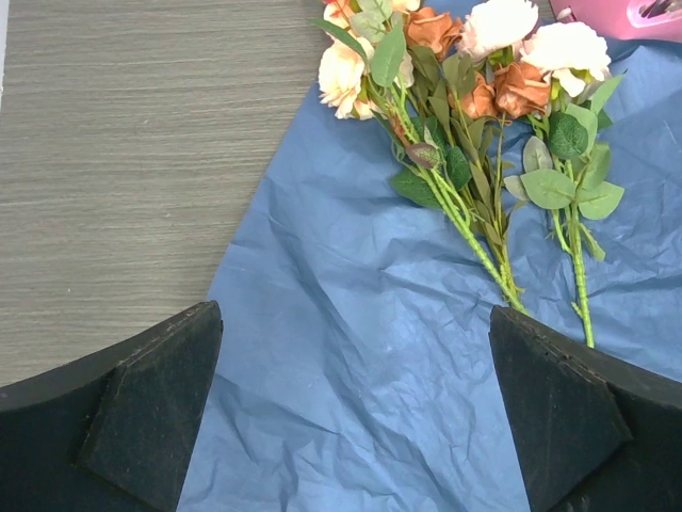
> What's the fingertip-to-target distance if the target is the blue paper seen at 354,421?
21.2cm
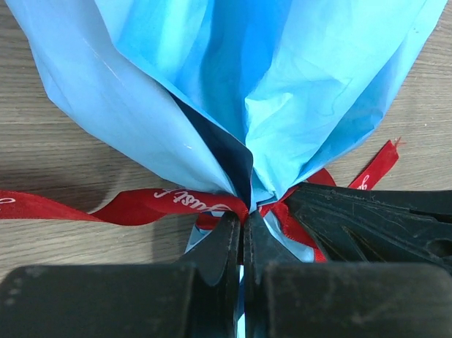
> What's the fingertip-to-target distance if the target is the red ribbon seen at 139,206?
4.6cm
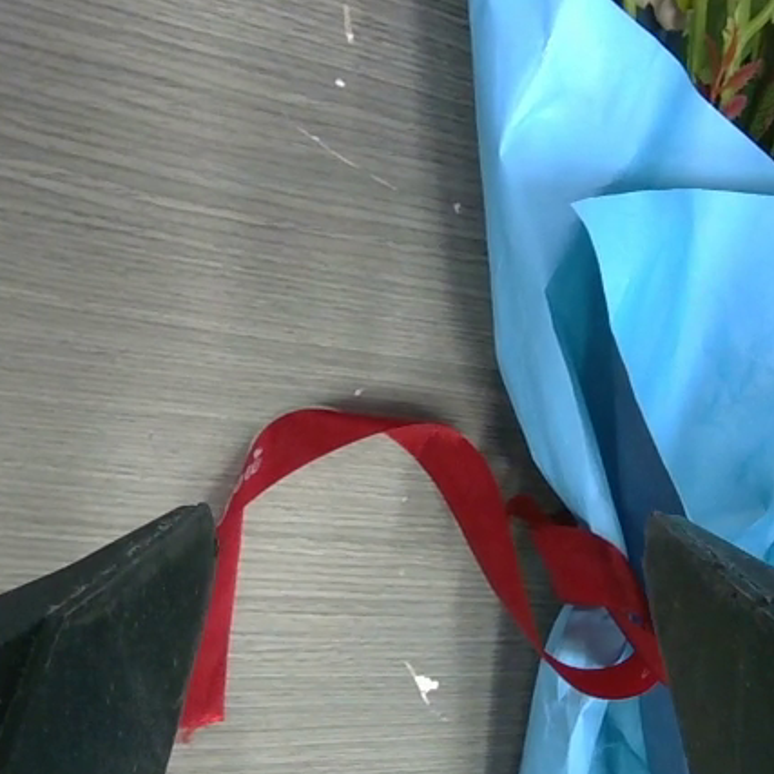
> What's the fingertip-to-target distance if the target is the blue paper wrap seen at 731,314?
13.4cm
